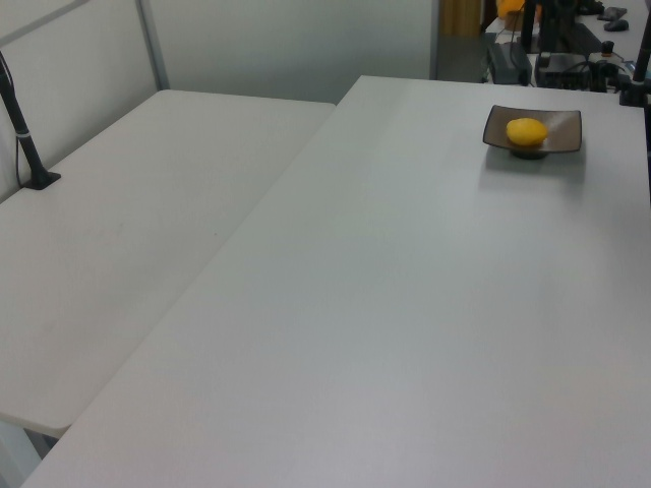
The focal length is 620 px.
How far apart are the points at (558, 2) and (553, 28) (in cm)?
4.9
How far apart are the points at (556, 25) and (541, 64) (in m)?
0.087
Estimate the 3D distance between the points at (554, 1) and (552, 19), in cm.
3.3
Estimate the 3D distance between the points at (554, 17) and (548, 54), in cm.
6.8
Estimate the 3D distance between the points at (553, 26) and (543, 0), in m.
0.055
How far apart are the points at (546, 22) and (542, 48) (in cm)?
4.8
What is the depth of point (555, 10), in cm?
117.3
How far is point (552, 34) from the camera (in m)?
1.171
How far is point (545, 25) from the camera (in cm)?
116.6
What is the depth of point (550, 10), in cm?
117.5
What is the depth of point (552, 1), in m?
1.164
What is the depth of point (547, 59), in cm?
122.1
